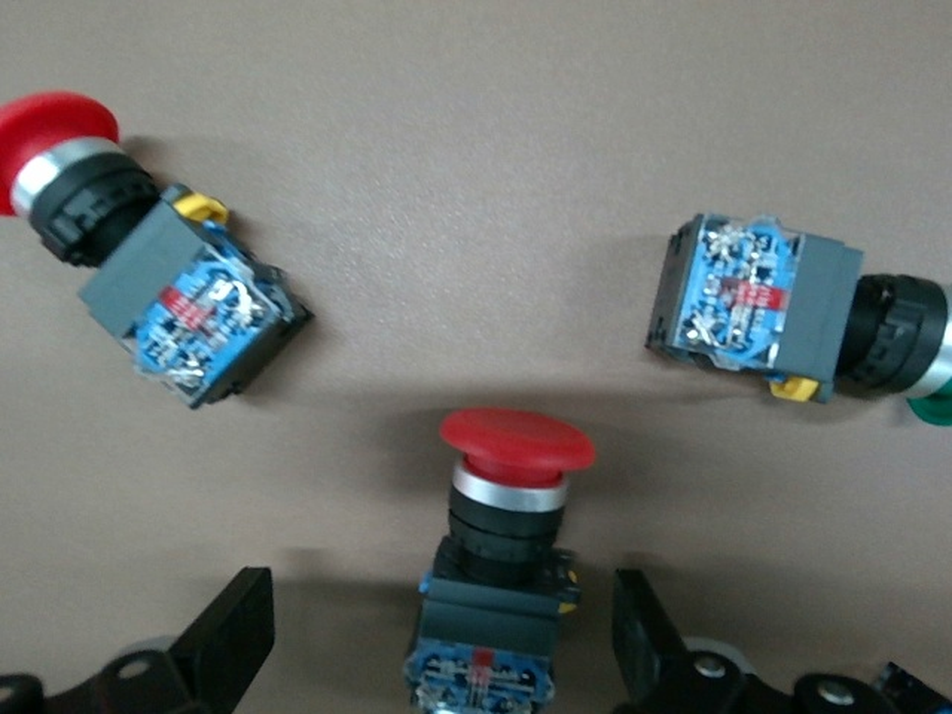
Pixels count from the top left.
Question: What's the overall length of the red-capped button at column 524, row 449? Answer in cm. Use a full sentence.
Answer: Lengthwise, the red-capped button at column 524, row 449 comes in at around 3.5 cm.

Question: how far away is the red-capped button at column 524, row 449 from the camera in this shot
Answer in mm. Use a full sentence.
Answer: Measured from the camera, the red-capped button at column 524, row 449 is 132 mm away.

